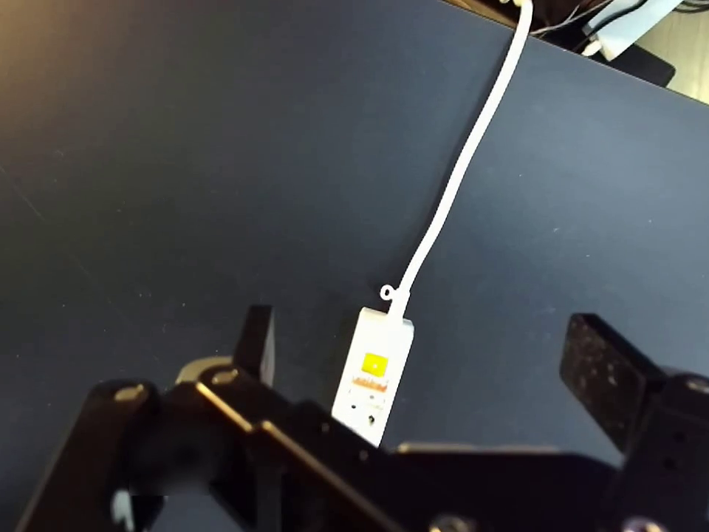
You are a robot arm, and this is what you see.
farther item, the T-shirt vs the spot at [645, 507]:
not visible
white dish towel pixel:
not in frame
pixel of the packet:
not visible
